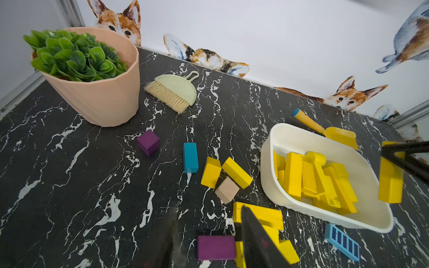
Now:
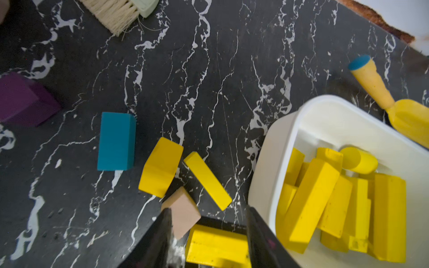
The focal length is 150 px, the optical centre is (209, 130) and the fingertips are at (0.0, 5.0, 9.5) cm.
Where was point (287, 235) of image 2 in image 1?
[286, 190]
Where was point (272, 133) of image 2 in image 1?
[263, 149]
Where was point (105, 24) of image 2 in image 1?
[175, 110]
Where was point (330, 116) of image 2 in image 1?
[288, 134]
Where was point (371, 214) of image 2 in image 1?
[333, 185]
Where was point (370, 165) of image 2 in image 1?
[322, 159]
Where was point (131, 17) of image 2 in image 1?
[186, 106]
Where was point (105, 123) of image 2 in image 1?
[186, 147]
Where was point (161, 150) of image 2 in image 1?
[209, 162]
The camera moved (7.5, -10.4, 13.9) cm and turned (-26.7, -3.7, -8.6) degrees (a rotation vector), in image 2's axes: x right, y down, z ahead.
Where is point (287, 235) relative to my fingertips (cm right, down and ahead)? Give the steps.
In image 1: (286, 190)
Lens distortion: small
With the camera's turn undone = (286, 190) rotated by (26.7, 3.7, 8.6) degrees = (287, 129)
Shift in y = 129 - 235 = -106 px
Pixels from centre = 129 - 130 = -1 px
Depth = (focal length * move down - pixels from centre * move ahead) / shift = (150 * (-10.4) - (-1) * 13.9) / (-106) = (-1560 - (-13.9)) / (-106) = -1546.1 / (-106) = 14.6 cm
Right of the camera: about 7.5 cm
Down from the camera: about 9.6 cm
From the fingertips = (right, down, depth) - fingertips = (7.5, 9.6, 14.6) - (0.0, 5.0, 9.5) = (7.5, 4.6, 5.1) cm
Would closing now pinch that exact spot? no
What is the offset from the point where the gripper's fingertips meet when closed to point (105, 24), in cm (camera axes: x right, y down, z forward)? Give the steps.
In image 1: (175, 110)
Lens distortion: small
With the camera's turn undone = (175, 110) rotated by (26.7, 3.7, 8.6) degrees = (189, 23)
Shift in x = 189 - 105 = 84 px
Pixels from centre = 189 - 209 = -20 px
Depth = (focal length * move right - pixels from centre * move ahead) / shift = (150 * 7.5 - (-20) * 13.9) / 84 = (1125 - (-278)) / 84 = 1403 / 84 = 16.7 cm
Right of the camera: about -11.6 cm
Down from the camera: about -11.0 cm
From the fingertips = (right, down, depth) - fingertips = (-11.6, -11.0, 16.7) - (0.0, 5.0, 9.5) = (-11.6, -16.0, 7.2) cm
Would closing now pinch that exact spot? no
